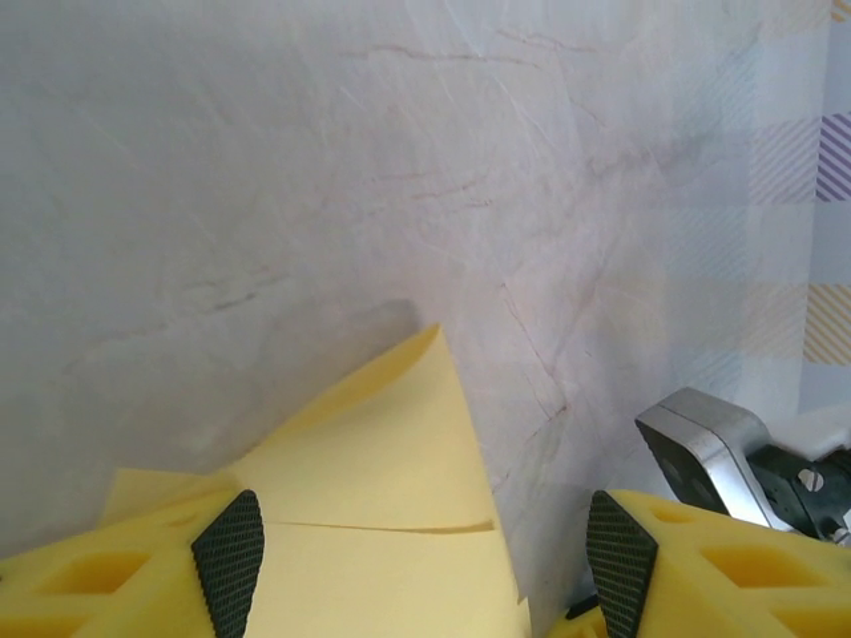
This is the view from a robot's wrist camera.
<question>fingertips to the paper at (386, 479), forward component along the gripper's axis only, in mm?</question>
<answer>about 25 mm</answer>
